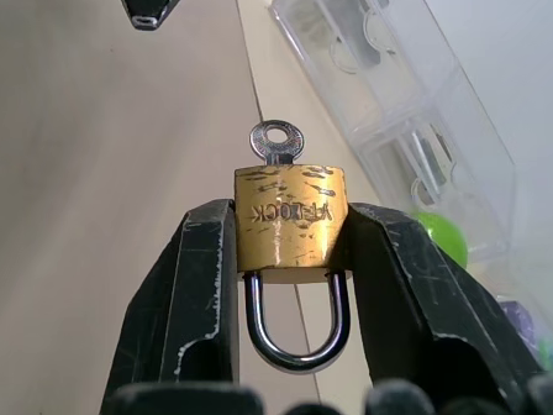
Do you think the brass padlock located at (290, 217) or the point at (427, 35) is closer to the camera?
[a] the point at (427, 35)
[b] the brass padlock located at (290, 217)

[b]

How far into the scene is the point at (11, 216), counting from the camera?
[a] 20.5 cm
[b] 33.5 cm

[a]

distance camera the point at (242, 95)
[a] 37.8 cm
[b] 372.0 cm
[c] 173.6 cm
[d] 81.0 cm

[a]

